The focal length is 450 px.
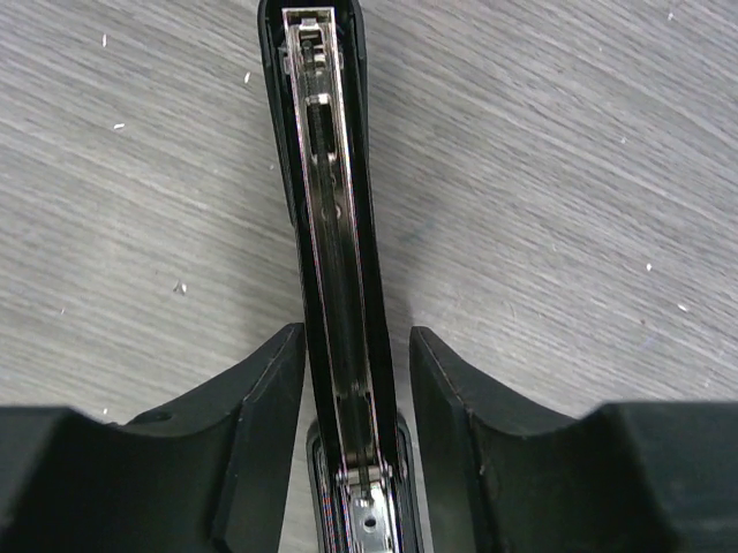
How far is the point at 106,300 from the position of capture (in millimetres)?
150

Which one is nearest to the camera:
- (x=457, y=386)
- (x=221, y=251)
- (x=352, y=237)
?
(x=457, y=386)

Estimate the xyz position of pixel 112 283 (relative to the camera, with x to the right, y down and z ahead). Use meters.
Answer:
(-0.083, 0.001, 0.149)

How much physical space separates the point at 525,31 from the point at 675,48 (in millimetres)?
52

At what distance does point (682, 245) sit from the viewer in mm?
162

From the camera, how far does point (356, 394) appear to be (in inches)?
5.26

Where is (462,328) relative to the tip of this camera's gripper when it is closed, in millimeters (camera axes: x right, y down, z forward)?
(38, -1, 12)

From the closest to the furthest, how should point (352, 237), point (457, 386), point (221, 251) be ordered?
point (457, 386) → point (352, 237) → point (221, 251)

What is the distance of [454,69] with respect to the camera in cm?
14.5

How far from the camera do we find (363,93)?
12.0cm

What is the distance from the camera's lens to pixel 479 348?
0.537ft

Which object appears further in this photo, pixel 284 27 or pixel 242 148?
pixel 242 148

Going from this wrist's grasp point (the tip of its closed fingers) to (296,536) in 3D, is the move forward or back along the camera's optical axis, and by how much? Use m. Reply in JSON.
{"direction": "forward", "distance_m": 0.023}

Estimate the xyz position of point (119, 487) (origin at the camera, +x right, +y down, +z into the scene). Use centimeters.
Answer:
(-2.3, 1.9, 4.2)

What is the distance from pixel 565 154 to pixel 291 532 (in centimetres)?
17.0

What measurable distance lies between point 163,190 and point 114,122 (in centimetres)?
2.5

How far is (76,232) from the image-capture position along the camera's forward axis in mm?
145

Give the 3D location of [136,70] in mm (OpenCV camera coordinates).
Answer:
(-69, -65, 137)

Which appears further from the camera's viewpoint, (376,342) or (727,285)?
(727,285)

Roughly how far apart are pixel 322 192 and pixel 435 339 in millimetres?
52

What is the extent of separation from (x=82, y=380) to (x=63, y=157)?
0.074m

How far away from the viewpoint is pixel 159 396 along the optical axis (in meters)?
0.157

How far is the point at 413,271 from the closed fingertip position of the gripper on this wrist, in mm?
30

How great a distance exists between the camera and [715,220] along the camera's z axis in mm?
162

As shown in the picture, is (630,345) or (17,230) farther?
(630,345)

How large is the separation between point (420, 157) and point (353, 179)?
38mm

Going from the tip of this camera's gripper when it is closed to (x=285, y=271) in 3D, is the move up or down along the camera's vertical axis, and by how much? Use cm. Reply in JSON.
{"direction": "up", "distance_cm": 2.1}
